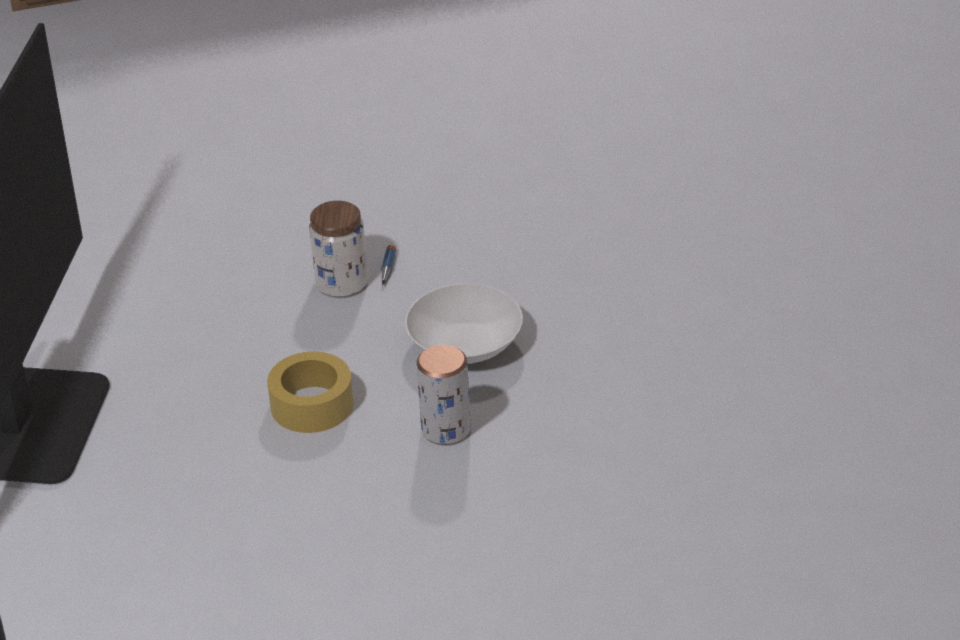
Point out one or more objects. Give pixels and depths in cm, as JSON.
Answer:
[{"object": "jar", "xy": [338, 248], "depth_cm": 324.2}]

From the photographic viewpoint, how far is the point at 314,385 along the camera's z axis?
10.329ft

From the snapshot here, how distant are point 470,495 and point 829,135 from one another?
96.3 cm

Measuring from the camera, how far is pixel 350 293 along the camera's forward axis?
3296 mm

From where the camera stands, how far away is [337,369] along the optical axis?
10.178 feet

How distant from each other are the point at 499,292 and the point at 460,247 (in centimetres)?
17.8

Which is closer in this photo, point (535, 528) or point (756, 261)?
point (535, 528)

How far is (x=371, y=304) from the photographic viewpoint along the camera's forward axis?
3.287 metres

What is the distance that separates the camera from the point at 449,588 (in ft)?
9.322

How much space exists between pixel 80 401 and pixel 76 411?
0.81 inches

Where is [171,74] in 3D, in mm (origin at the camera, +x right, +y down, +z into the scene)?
(-504, -401, 3782)

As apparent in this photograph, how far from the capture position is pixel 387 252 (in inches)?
132.16

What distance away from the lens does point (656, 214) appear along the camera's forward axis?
342.9cm

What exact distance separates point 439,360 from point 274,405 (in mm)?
245

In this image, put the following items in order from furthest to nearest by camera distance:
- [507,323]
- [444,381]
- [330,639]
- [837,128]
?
[837,128], [507,323], [444,381], [330,639]

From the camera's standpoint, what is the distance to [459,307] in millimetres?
3246

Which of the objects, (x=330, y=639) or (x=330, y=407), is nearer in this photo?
(x=330, y=639)

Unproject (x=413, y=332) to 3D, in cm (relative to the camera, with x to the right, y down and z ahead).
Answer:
(-9.2, 1.7, 318.9)
